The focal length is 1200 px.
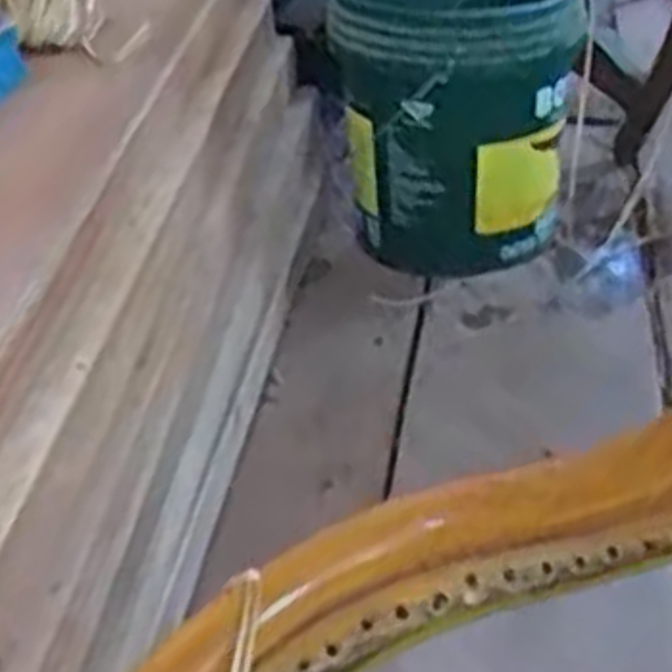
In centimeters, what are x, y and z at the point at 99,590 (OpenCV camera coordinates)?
(-16.2, 17.3, 85.0)

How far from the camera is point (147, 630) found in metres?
0.93

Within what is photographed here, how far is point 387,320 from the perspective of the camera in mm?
1387

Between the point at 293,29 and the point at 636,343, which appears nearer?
the point at 636,343

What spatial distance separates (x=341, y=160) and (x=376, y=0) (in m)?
0.24

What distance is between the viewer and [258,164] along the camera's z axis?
4.521 ft

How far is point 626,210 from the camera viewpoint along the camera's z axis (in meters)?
1.55

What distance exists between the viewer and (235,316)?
1169mm

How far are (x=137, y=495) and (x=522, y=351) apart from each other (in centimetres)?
49.8

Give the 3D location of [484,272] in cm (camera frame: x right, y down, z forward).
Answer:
(17.7, -7.6, 142.8)

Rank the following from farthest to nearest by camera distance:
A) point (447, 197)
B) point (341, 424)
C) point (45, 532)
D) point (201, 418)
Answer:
point (447, 197)
point (341, 424)
point (201, 418)
point (45, 532)

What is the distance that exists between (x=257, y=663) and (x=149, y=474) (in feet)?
1.78

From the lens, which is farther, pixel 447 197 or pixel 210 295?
pixel 447 197

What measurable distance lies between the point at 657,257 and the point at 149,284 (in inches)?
29.67

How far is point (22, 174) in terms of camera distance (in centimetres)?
101.8

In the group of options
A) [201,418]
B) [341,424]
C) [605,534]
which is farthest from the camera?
[341,424]

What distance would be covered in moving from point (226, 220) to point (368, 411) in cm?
24.1

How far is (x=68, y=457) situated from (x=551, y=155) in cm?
77.9

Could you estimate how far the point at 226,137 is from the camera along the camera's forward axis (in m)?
1.30

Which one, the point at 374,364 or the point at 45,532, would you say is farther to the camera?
the point at 374,364

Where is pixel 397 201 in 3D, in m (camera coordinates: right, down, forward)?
(0.073, -0.161, 1.424)

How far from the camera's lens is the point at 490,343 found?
1.31 meters

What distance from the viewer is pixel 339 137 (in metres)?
1.54
